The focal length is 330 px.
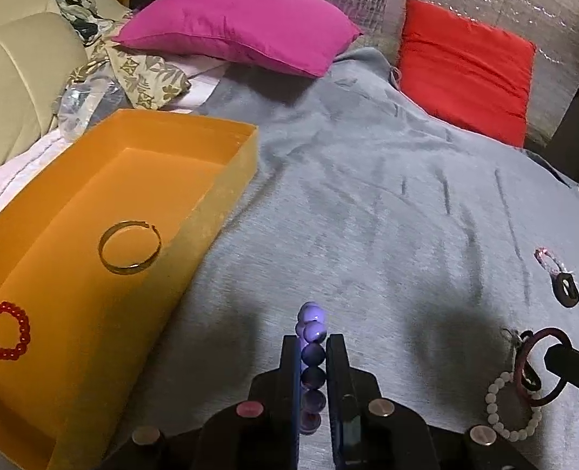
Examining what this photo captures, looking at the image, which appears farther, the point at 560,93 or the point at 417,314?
the point at 560,93

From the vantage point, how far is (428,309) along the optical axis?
0.282 meters

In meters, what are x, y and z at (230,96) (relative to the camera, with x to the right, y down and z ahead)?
(-0.103, -0.236, 0.528)

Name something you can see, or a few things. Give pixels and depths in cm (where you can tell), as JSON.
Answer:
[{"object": "red bead bracelet", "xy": [7, 330]}, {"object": "gold bangle", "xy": [130, 247]}, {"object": "orange box", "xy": [222, 192], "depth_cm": 29.3}, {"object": "magenta pillow", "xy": [244, 24], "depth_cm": 42.8}, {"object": "red cushion", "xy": [465, 70], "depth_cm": 71.0}, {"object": "grey blanket", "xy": [390, 213], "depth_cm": 36.9}]

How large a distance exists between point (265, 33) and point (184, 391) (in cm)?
46.7

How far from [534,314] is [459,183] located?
231 mm

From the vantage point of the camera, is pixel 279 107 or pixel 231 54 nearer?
pixel 231 54

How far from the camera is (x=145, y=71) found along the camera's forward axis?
51.2 centimetres

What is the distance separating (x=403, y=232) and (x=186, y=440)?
0.324 meters

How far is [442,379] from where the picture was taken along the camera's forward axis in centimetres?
23.1

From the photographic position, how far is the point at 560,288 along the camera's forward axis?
302 millimetres

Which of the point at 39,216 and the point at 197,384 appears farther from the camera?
the point at 39,216

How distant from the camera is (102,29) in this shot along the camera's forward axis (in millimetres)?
557

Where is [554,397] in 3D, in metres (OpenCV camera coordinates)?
(0.171, 0.102, 0.143)

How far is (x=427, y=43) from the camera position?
0.731m

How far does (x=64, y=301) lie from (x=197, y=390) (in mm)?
146

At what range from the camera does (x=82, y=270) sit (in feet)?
0.863

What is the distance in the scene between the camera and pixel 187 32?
444mm
